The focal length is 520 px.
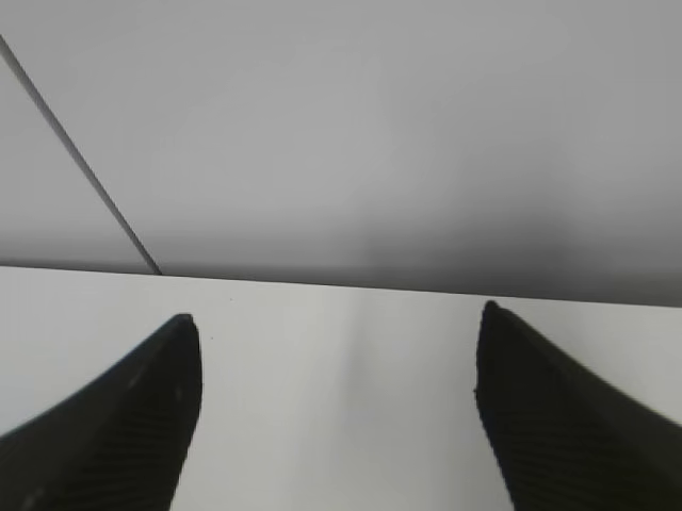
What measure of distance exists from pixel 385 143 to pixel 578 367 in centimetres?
16.6

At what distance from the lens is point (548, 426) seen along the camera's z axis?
0.281 ft

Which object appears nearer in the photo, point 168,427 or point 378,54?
point 168,427

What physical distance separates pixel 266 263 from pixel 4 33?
17.7cm

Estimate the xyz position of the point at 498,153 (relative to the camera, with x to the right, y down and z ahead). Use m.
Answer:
(0.071, -0.038, 0.242)

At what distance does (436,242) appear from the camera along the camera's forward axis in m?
0.296

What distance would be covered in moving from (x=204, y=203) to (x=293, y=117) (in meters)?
0.086

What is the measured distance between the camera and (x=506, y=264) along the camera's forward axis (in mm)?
305

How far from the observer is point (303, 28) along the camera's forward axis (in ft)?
0.665

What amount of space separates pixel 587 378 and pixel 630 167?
0.609 ft

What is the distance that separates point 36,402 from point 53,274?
79 millimetres

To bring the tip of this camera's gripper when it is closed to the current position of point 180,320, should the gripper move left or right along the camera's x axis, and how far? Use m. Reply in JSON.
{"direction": "left", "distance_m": 0.034}

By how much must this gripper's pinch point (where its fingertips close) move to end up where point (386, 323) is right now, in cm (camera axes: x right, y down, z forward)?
(2.3, 2.0, 14.9)

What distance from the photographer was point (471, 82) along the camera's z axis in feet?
0.701

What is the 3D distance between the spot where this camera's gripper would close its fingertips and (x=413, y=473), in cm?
13.6

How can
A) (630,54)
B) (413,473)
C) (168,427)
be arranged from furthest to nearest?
(413,473), (630,54), (168,427)

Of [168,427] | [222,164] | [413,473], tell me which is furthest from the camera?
[222,164]

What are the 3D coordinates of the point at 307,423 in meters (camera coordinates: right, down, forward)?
(-0.017, 0.088, 0.245)

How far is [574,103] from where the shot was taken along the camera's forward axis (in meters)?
0.217

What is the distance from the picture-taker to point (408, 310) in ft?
0.896

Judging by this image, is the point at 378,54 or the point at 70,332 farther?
the point at 70,332

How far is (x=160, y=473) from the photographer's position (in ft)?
0.317

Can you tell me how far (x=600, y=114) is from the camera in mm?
220

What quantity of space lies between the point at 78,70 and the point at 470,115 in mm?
172

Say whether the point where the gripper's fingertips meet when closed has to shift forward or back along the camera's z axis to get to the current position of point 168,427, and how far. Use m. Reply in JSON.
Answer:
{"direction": "back", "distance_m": 0.021}

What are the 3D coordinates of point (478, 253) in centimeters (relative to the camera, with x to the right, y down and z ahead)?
(7.8, 1.0, 30.0)

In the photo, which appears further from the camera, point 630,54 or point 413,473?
point 413,473
